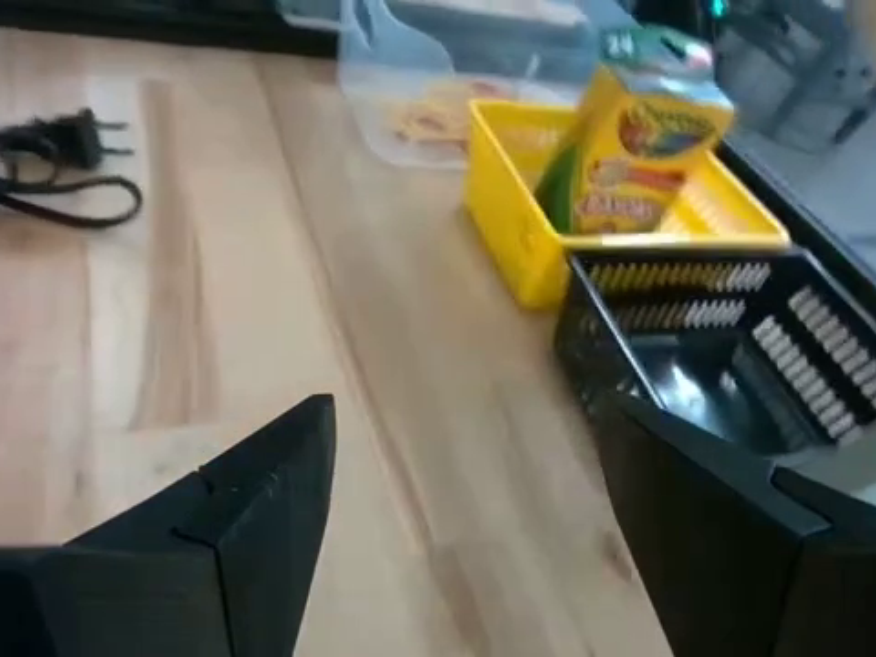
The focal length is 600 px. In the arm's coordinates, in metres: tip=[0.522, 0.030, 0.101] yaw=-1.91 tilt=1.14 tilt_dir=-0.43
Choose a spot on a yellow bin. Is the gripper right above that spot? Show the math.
Yellow bin: at (522, 201)
Spot straight below the gripper: (385, 621)
Error right in the picture ≈ 0.046 m
Error up in the picture ≈ 0.169 m
Picture right, in the arm's axes = (cos(yaw), sin(yaw)) = (cos(-1.91), sin(-1.91)) = (-0.333, -0.943)
Picture up, in the arm's axes = (-sin(yaw), cos(yaw)) = (0.943, -0.333)
Move = error right × picture right + error up × picture up = 0.046 × (-0.333, -0.943) + 0.169 × (0.943, -0.333) = (0.144, -0.100) m
Target = tip + move = (0.522, 0.030) + (0.144, -0.100) = (0.666, -0.070) m
Length of the move = √(0.144² + (-0.100)²) = 0.175 m
Lined up (within 0.02 m)? 0.175 ≥ 0.02, so no
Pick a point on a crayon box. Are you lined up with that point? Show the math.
Crayon box: at (645, 135)
Spot straight below the gripper: (385, 621)
Error right in the picture ≈ 0.105 m
Error up in the picture ≈ 0.207 m
Picture right, in the arm's axes = (cos(yaw), sin(yaw)) = (cos(-1.91), sin(-1.91)) = (-0.333, -0.943)
Picture up, in the arm's axes = (-sin(yaw), cos(yaw)) = (0.943, -0.333)
Move = error right × picture right + error up × picture up = 0.105 × (-0.333, -0.943) + 0.207 × (0.943, -0.333) = (0.160, -0.168) m
Target = tip + move = (0.522, 0.030) + (0.160, -0.168) = (0.682, -0.138) m
Length of the move = √(0.160² + (-0.168)²) = 0.232 m
Lined up (within 0.02 m)? 0.232 ≥ 0.02, so no
